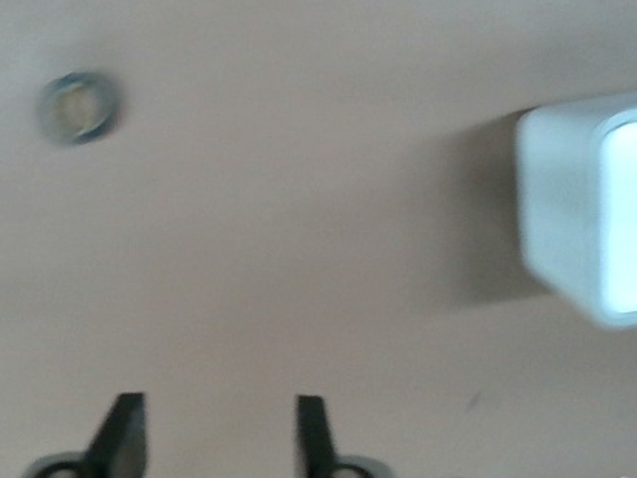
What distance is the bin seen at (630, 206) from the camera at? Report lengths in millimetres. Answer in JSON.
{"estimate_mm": 407}

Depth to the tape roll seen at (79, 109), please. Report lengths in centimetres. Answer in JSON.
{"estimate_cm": 45.4}

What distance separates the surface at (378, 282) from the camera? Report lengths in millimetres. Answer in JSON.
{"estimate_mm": 529}

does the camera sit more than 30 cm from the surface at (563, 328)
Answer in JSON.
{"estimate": true}

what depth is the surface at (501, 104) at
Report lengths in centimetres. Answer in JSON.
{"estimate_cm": 49.9}

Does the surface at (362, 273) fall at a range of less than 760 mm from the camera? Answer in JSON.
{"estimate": true}

